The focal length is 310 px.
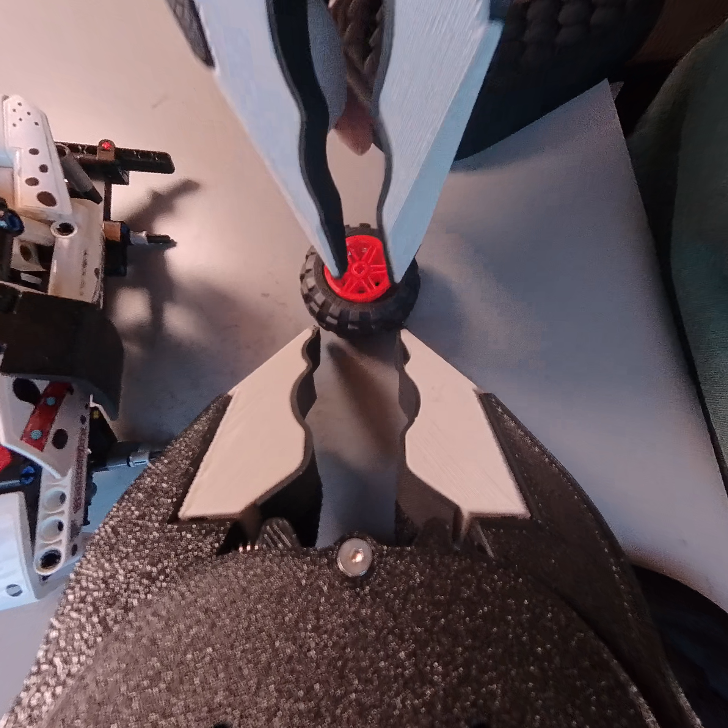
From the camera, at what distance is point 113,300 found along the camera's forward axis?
170 mm

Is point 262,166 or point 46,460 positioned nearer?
point 46,460

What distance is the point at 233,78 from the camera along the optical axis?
7.8cm

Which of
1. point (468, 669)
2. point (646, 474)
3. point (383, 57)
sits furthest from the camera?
point (646, 474)

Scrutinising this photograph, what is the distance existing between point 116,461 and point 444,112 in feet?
0.601

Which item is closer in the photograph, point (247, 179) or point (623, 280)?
point (623, 280)

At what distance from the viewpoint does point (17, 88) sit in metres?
0.198

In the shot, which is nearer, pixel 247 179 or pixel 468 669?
pixel 468 669

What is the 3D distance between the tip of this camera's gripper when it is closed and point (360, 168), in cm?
10.1

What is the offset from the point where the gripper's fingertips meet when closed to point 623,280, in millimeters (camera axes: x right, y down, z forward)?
(133, -28, 3)

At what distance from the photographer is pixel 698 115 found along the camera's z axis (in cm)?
14.2

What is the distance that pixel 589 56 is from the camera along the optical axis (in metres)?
0.160

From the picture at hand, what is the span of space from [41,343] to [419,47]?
0.111 meters

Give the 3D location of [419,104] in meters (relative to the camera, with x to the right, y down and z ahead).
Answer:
(0.013, -0.059, 0.070)

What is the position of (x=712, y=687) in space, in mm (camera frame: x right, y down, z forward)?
(124, 115, 109)

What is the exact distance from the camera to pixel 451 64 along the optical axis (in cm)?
6.4

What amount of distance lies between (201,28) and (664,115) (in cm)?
22.3

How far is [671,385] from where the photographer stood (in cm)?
14.6

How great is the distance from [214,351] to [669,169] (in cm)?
25.5

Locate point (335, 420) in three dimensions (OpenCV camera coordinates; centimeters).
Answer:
(-1.4, 2.8, 15.3)

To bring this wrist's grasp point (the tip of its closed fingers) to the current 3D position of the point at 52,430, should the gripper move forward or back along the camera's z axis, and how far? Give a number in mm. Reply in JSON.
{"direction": "back", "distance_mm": 64}

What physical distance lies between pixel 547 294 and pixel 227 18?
0.522 ft

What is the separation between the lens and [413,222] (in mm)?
92

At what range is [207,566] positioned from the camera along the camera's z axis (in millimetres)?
53

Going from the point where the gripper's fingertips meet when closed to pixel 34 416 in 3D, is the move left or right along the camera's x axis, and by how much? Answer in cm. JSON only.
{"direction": "left", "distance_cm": 9.1}

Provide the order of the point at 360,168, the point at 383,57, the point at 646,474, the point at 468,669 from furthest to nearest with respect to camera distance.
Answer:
the point at 360,168
the point at 646,474
the point at 383,57
the point at 468,669

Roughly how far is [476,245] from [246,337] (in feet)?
0.435
